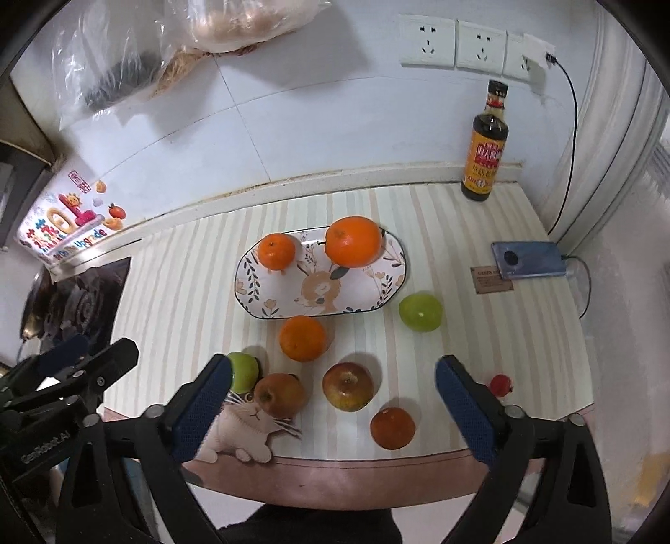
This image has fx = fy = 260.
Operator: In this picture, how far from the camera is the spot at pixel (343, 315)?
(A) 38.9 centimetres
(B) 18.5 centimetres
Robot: (A) 38.9 centimetres
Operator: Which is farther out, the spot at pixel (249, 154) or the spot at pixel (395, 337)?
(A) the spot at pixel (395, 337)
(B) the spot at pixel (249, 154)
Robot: (B) the spot at pixel (249, 154)
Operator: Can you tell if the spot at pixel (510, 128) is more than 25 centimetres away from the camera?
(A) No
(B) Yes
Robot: (B) Yes
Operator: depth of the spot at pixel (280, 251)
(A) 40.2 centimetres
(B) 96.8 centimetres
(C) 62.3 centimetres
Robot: (A) 40.2 centimetres
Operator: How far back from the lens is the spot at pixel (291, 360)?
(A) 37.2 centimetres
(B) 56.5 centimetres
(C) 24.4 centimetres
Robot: (A) 37.2 centimetres
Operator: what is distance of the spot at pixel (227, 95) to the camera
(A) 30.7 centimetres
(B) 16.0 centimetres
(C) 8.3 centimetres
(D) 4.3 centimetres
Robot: (A) 30.7 centimetres
